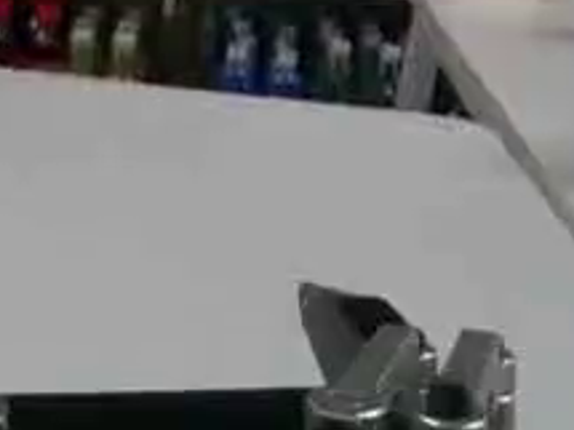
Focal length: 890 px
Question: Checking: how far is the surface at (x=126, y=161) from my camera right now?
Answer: around 54.8 centimetres

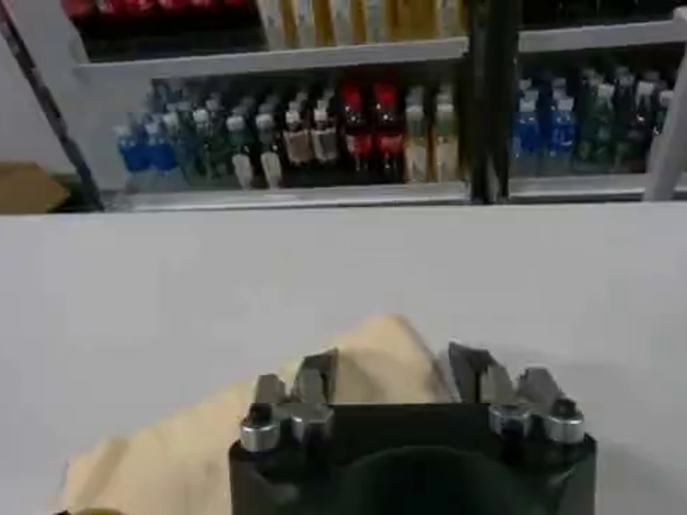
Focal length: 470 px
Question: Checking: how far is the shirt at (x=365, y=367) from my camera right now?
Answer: around 23.0 centimetres

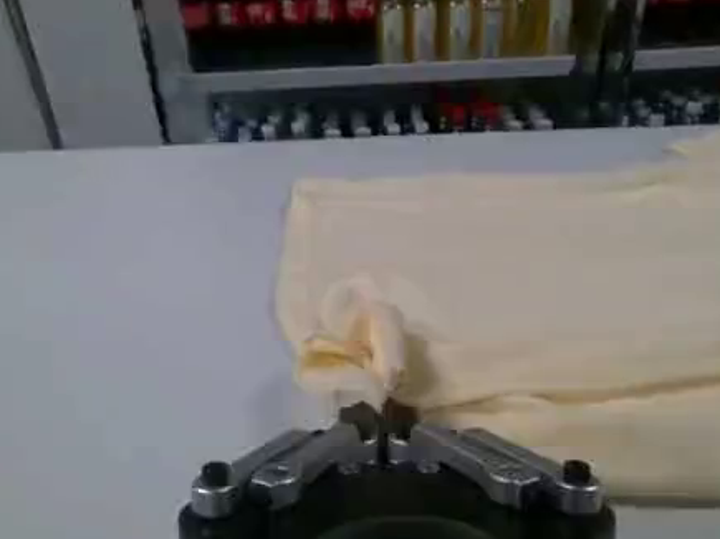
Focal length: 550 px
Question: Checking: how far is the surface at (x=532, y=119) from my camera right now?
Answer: around 129.0 centimetres

